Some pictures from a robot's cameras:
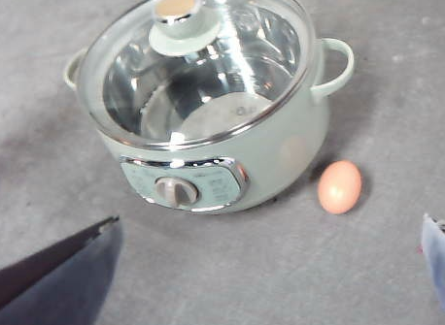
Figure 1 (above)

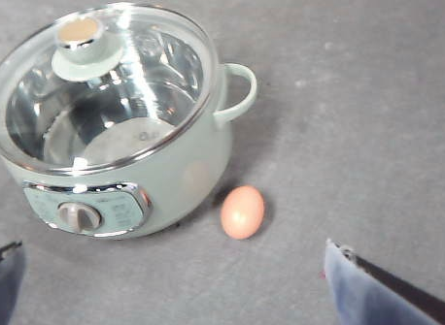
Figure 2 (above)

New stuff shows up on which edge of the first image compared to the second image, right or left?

left

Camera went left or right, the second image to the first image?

left

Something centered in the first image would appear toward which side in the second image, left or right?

left

